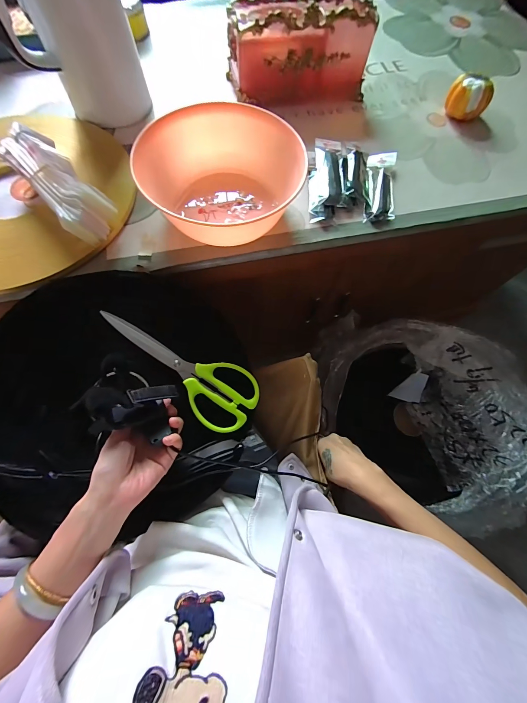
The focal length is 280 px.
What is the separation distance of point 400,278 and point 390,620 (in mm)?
622

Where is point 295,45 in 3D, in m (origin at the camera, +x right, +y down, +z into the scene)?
(0.058, -0.553, 0.502)

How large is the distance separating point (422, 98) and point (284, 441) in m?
0.78

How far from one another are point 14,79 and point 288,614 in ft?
3.19

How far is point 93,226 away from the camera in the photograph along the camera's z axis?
0.40 metres

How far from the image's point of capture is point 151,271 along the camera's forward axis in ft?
1.42

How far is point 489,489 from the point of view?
0.57 meters

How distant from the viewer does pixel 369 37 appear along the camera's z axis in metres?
0.51

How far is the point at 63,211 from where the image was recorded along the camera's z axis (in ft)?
1.23

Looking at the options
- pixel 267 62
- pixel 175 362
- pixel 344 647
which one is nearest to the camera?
pixel 344 647

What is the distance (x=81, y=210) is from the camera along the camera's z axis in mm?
378

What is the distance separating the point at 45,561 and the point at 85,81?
70.6cm

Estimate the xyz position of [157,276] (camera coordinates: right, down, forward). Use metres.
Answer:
(-0.167, -0.118, 0.438)

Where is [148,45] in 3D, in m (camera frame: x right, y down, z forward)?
(-0.266, -0.710, 0.645)

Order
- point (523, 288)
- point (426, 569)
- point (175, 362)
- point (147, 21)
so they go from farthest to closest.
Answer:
1. point (523, 288)
2. point (147, 21)
3. point (175, 362)
4. point (426, 569)

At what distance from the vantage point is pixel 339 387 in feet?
2.13

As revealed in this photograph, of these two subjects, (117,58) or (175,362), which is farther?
(117,58)

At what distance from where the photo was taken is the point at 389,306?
2.291 feet

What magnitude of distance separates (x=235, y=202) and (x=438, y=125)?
48.4 centimetres

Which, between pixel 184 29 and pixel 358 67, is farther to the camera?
pixel 184 29

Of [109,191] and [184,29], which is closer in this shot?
[109,191]

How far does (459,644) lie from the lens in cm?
17.1

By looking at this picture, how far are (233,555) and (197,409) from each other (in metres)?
0.18
